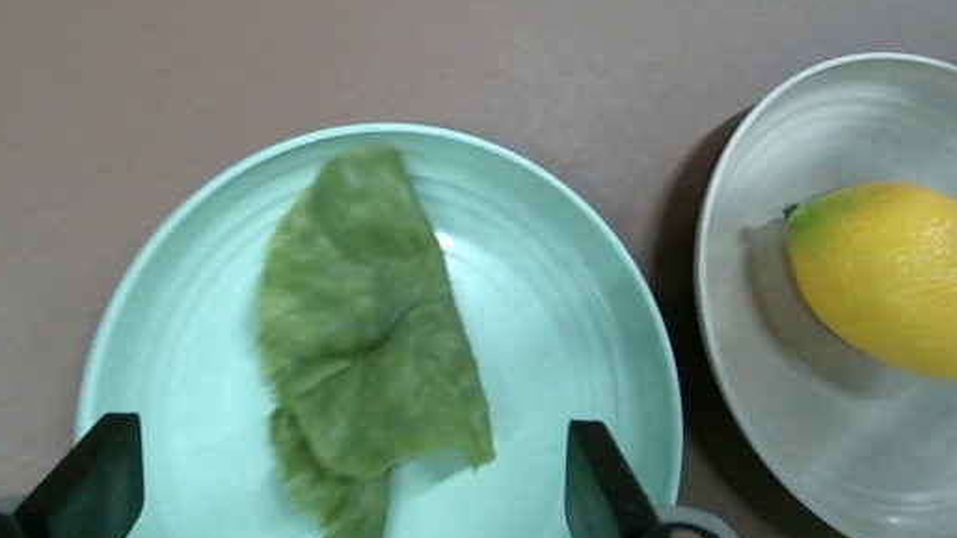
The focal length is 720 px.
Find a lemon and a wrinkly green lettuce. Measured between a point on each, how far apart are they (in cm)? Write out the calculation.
Lemon: at (889, 255), depth ≈ 24.1 cm
Wrinkly green lettuce: at (363, 345), depth ≈ 24.9 cm
Difference across the image ≈ 18.0 cm
Depth difference = 24.9 - 24.1 = 0.8 cm
Total distance = √(difference across the image² + depth difference²) = √(18.0² + 0.8²) = 18.0 cm
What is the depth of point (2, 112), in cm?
26.0
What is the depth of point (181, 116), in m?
0.27
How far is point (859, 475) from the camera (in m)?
0.27
